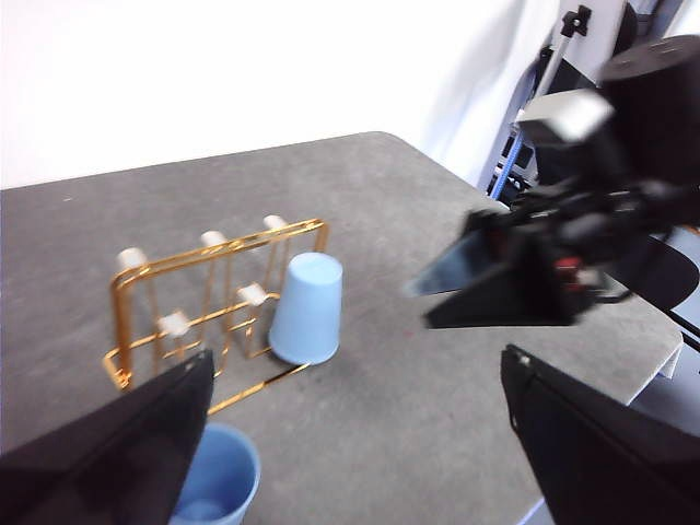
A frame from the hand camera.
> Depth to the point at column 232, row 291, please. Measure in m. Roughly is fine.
Approx. 0.68m.
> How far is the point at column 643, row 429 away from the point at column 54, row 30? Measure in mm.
Approx. 807mm.
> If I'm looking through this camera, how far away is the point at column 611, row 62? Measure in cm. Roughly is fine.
Approx. 30cm.
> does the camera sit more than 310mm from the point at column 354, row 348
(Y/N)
Y.
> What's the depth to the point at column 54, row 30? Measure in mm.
Approx. 661mm.
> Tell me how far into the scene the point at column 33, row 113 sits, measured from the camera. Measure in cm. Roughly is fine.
Approx. 71cm.
